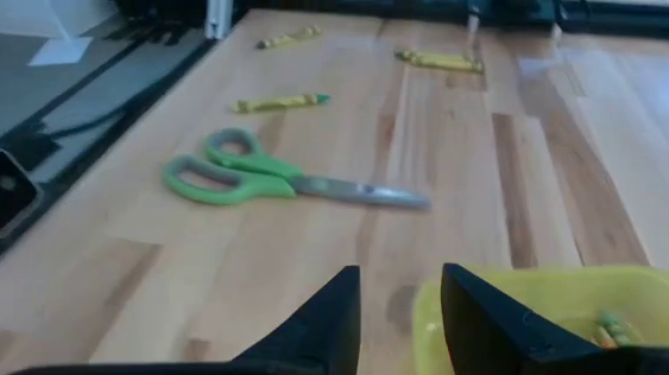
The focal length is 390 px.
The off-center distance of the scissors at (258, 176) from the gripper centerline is 3.4 inches to the left.
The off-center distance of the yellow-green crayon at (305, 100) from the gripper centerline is 2.5 inches to the left.
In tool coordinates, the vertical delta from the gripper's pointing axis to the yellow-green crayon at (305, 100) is 1.1 inches up.
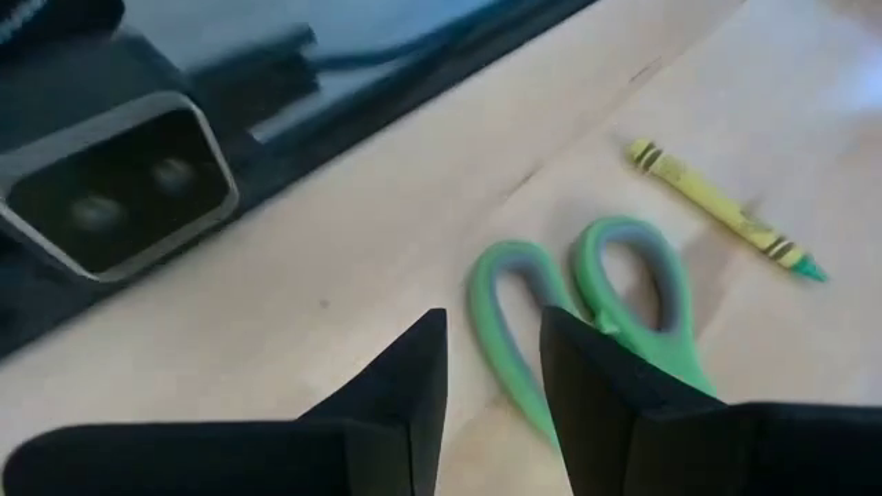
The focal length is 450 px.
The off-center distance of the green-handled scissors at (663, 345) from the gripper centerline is 2.2 inches to the right.
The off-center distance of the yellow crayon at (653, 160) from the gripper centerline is 2.9 inches to the right.
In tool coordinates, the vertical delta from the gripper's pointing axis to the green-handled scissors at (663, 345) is 0.8 inches down.
